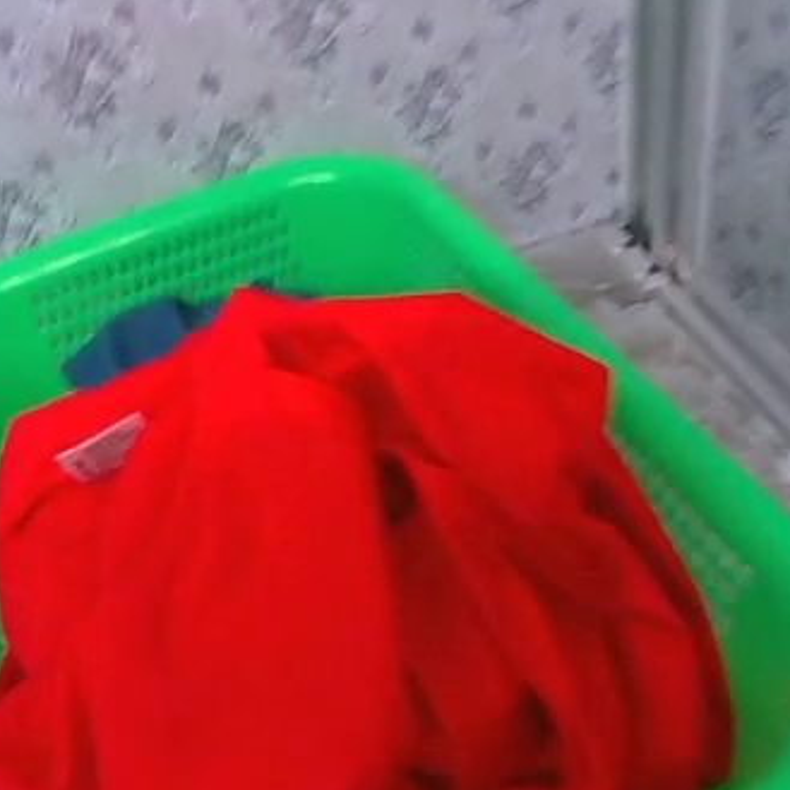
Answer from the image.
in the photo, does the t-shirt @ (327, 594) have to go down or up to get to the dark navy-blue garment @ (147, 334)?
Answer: up
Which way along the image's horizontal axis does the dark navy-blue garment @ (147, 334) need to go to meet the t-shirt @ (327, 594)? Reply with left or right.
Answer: right
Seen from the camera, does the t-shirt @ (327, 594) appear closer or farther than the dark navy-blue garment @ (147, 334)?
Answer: closer
